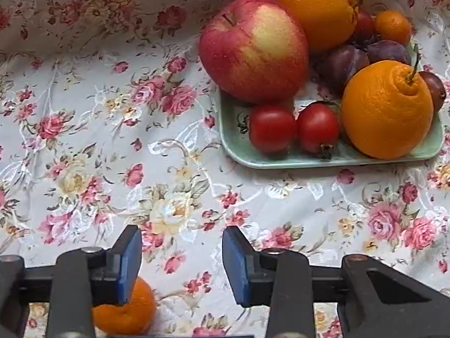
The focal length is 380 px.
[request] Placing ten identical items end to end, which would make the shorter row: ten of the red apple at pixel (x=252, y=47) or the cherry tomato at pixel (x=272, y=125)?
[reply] the cherry tomato
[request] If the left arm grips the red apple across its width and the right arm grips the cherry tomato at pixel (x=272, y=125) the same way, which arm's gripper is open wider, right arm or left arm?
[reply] left arm
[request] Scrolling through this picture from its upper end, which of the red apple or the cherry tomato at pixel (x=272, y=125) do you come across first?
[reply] the red apple
